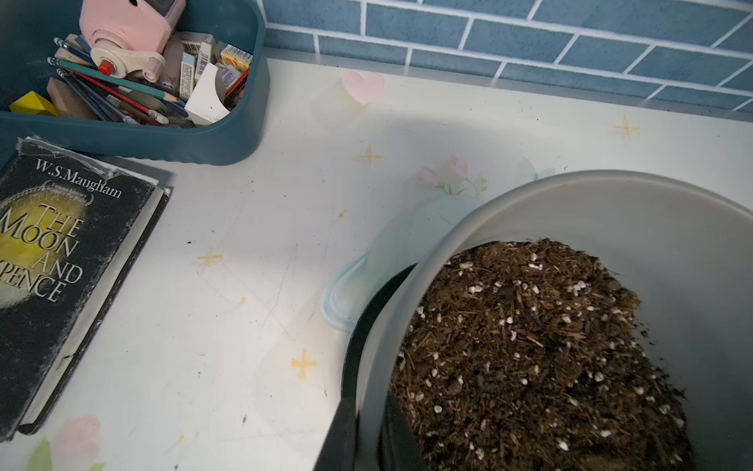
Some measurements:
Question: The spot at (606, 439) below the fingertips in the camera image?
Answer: yes

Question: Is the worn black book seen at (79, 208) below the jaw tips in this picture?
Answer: no

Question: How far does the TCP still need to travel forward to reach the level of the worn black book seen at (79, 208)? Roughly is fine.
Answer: 0.17 m

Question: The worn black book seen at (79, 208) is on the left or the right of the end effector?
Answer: left

